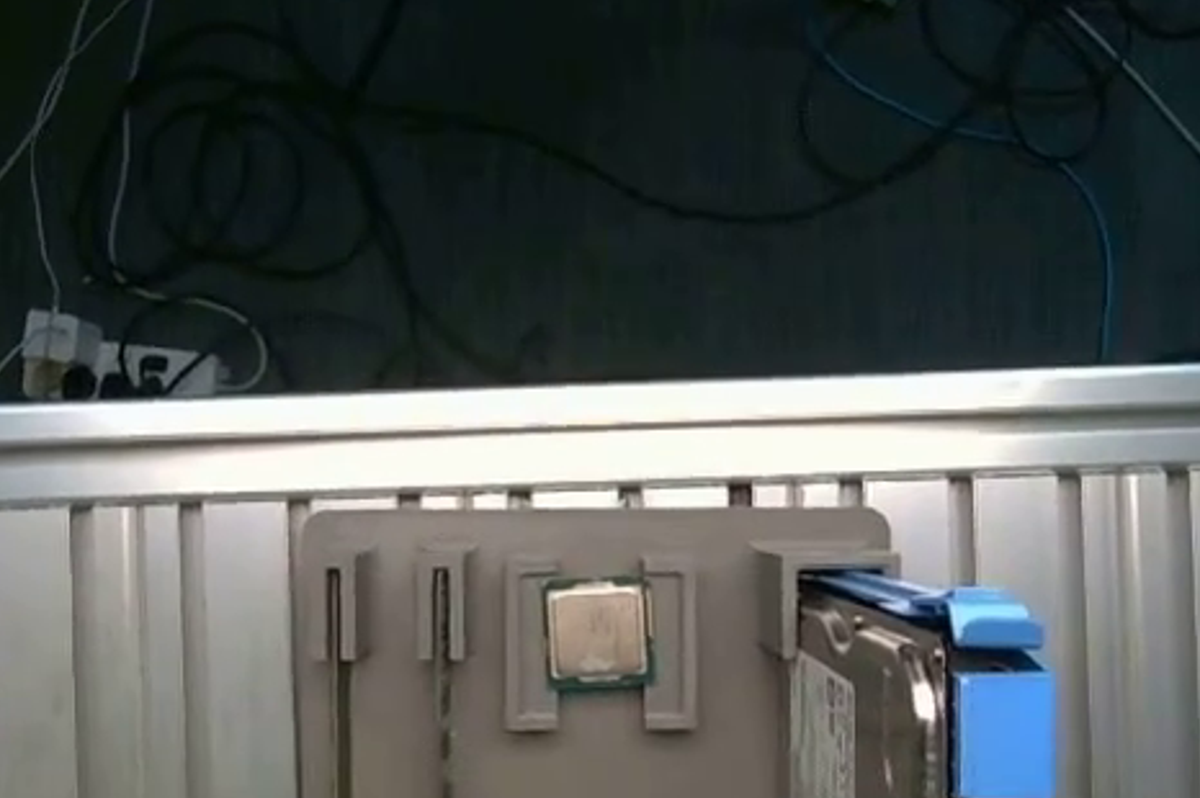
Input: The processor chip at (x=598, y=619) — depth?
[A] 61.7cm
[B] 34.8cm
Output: B
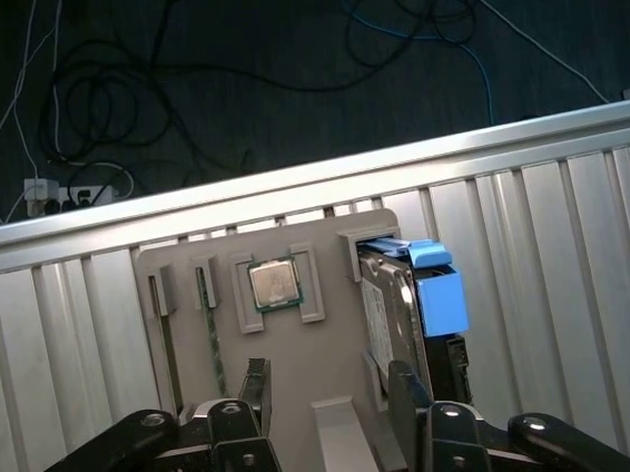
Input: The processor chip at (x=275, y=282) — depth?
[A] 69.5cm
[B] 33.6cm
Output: B
